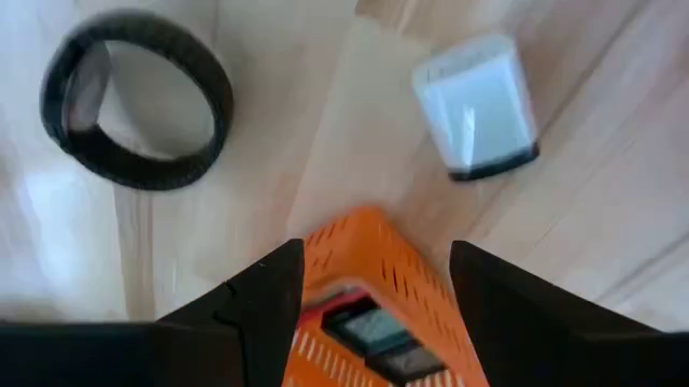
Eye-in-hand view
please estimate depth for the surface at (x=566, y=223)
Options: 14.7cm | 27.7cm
14.7cm
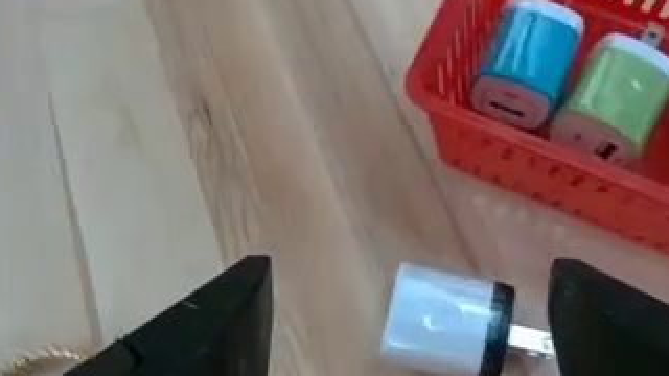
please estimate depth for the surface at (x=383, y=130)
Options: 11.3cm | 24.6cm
24.6cm
